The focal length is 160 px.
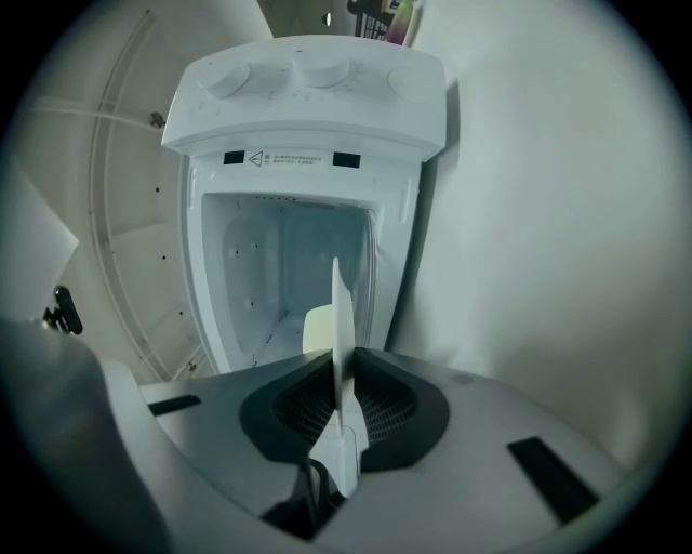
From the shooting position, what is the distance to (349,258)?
39.3 centimetres

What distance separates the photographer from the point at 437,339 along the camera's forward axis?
0.390 feet

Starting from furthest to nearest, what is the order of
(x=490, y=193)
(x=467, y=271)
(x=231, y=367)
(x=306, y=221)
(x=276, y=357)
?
(x=306, y=221) → (x=276, y=357) → (x=231, y=367) → (x=467, y=271) → (x=490, y=193)

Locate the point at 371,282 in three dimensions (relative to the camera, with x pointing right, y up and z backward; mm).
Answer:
(21, -12, -148)

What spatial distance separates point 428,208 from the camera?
147 mm

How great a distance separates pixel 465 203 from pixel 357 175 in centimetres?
8.6

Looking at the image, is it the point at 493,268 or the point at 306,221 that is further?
the point at 306,221

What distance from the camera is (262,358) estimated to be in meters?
0.27

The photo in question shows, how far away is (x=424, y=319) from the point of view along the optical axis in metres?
0.14

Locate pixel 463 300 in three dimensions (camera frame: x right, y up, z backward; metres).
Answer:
(0.078, -0.021, -0.097)

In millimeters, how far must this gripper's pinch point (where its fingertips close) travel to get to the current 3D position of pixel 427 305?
88

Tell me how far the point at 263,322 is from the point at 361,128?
368 mm

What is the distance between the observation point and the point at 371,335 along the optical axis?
16.7 centimetres

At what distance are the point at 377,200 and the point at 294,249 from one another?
306 mm

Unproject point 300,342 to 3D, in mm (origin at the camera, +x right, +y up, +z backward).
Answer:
(-112, -167, -350)

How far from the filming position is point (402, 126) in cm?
8.6

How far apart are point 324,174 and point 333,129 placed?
0.04m

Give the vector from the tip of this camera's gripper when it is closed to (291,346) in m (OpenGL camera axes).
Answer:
(-0.119, -0.116, -0.222)

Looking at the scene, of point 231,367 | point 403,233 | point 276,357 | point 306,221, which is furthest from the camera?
point 306,221

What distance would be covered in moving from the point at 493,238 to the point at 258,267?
36.1cm

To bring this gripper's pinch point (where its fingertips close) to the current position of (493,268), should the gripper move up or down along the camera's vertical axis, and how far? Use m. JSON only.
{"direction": "up", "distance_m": 0.054}

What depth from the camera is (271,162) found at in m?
0.12

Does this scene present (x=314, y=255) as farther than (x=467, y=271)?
Yes

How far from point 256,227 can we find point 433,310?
1.000 ft

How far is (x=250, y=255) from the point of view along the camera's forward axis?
27.6cm

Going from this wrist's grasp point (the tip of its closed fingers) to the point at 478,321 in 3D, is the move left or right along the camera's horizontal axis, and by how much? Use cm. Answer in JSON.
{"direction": "right", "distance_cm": 8.6}

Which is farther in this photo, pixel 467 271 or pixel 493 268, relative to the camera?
pixel 467 271
